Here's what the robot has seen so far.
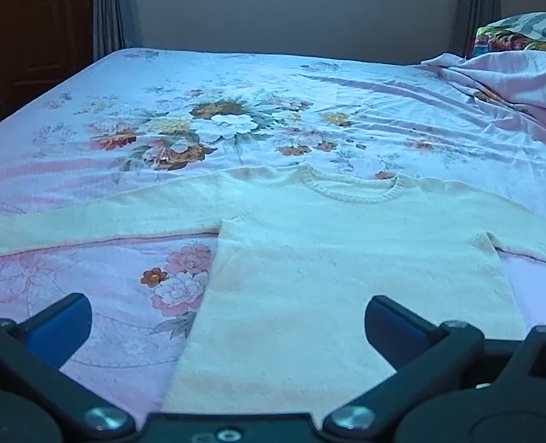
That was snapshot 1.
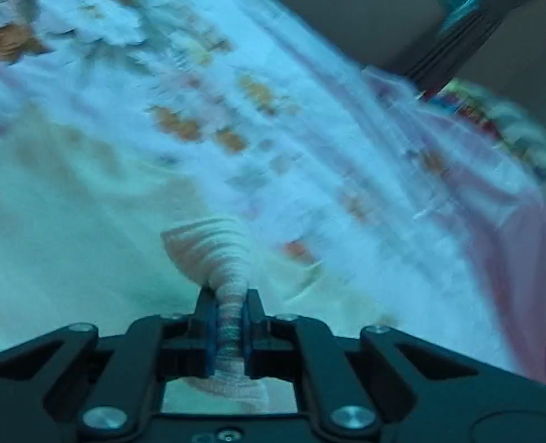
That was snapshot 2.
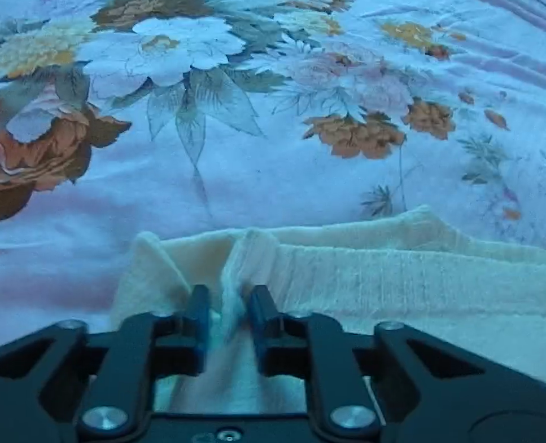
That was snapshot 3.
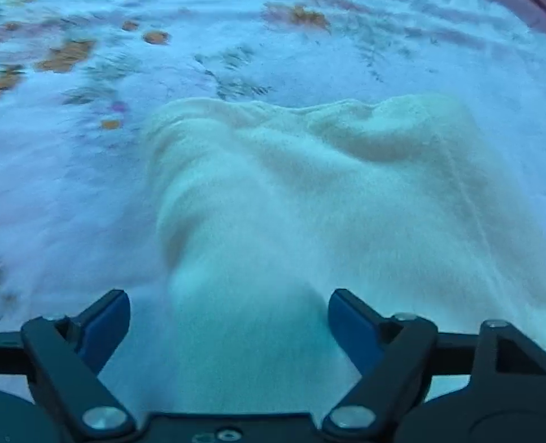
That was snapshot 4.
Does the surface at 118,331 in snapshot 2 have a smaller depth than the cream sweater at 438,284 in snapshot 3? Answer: no
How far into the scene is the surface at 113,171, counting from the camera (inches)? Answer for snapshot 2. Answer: 11.3 inches
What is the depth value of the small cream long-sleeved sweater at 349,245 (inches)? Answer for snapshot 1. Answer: 20.6 inches
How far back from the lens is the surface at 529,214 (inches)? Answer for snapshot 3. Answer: 8.8 inches
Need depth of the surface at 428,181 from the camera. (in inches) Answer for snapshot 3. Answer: 9.0 inches
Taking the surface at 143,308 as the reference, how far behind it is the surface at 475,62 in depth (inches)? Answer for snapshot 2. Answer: 57.9 inches
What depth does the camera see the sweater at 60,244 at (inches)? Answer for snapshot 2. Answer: 8.7 inches
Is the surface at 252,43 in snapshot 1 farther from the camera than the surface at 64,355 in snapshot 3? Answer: yes
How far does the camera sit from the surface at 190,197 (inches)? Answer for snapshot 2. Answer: 12.8 inches
